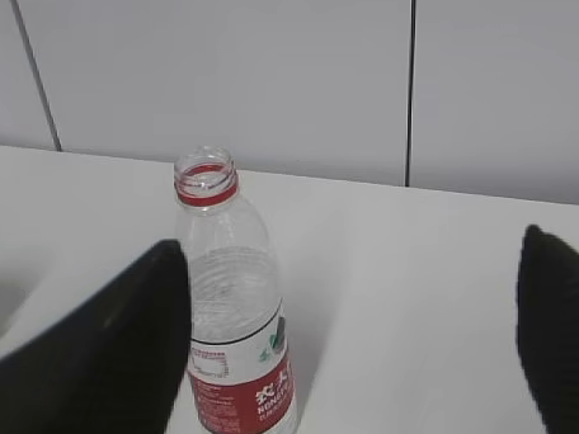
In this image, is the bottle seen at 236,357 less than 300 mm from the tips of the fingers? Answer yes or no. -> Yes.
